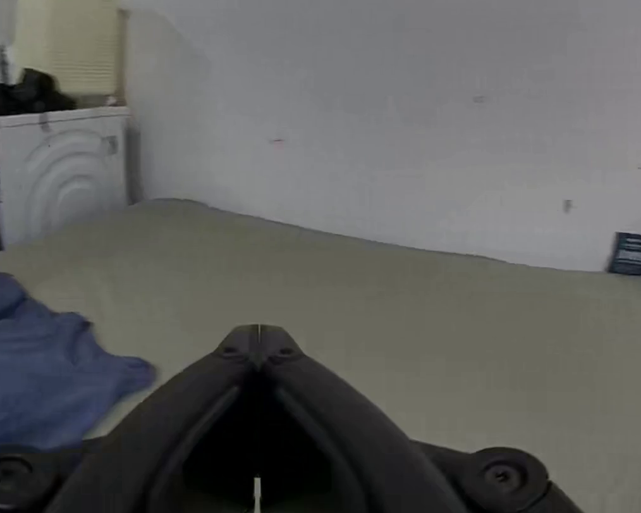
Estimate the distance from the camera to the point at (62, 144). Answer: About 928 millimetres.
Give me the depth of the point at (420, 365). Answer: About 576 millimetres.
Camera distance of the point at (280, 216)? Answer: About 1218 millimetres.
